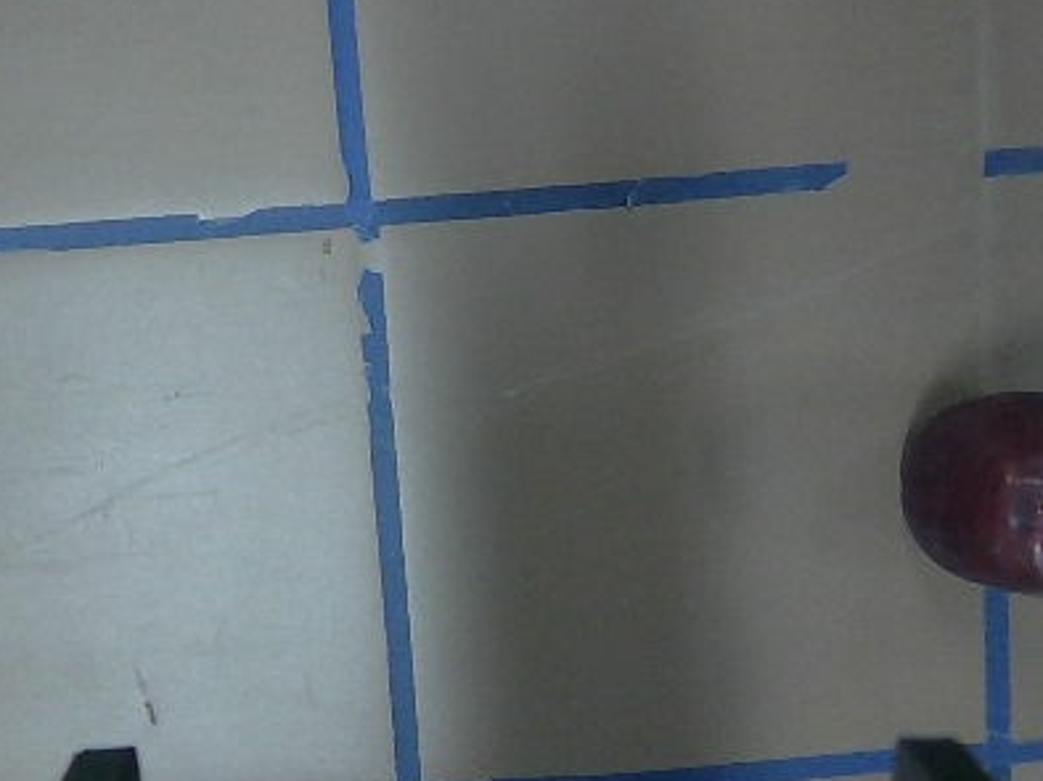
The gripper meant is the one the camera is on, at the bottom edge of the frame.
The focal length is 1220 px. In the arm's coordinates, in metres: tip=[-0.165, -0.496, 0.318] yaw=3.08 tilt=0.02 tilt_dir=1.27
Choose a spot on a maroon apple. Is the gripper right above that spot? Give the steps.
Maroon apple: at (1028, 496)
Going straight down, the gripper lands at: (451, 370)
Error right in the picture ≈ 0.195 m
Error up in the picture ≈ -0.034 m
Picture right, in the arm's axes = (cos(yaw), sin(yaw)) = (cos(3.08), sin(3.08)) = (-0.998, 0.062)
Picture up, in the arm's axes = (-sin(yaw), cos(yaw)) = (-0.062, -0.998)
Move = error right × picture right + error up × picture up = 0.195 × (-0.998, 0.062) + (-0.034) × (-0.062, -0.998) = (-0.193, 0.046) m
Goal = tip + move = (-0.165, -0.496) + (-0.193, 0.046) = (-0.358, -0.450) m
Length of the move = √((-0.193)² + 0.046²) = 0.198 m
Lined up (within 0.02 m)? 0.198 ≥ 0.02, so no
